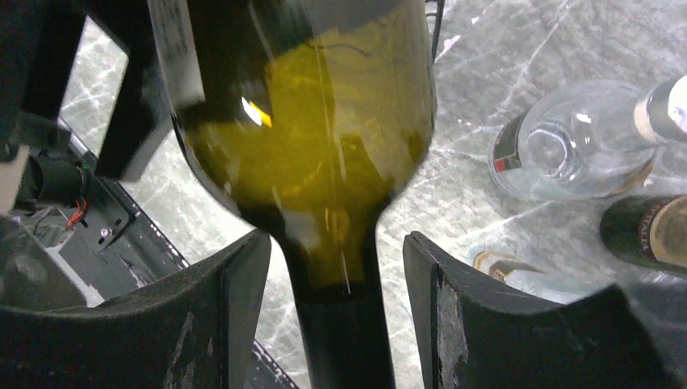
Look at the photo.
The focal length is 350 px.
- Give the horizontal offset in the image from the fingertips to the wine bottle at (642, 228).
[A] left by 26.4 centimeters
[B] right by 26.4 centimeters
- B
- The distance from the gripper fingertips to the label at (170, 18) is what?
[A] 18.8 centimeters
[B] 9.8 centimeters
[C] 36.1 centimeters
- B
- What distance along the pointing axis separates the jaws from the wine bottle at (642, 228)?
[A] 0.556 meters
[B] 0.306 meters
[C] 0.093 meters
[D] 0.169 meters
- C
